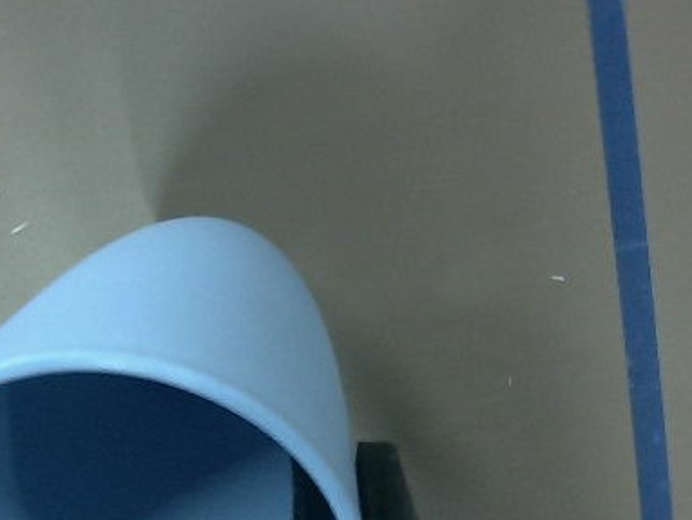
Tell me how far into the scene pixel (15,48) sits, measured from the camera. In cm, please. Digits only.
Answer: 24
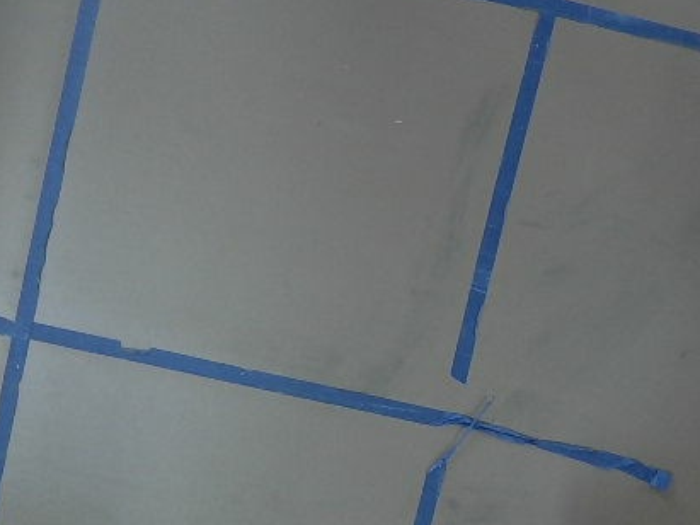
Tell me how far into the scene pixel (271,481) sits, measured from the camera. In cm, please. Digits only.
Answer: 45
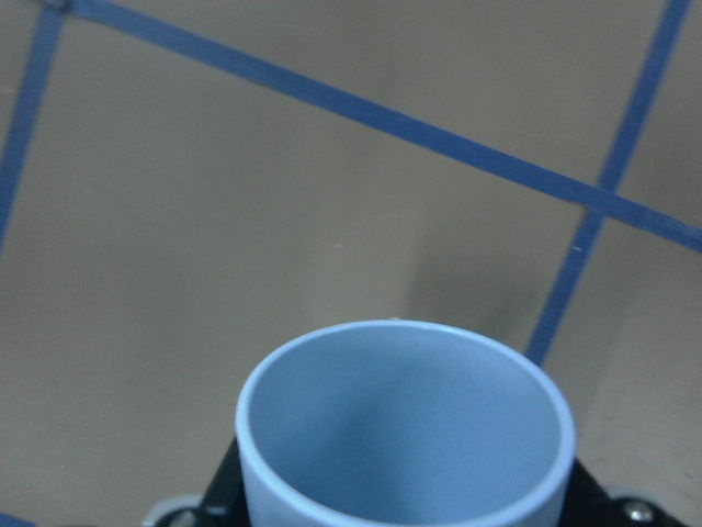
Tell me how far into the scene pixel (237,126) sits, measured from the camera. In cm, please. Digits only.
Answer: 22
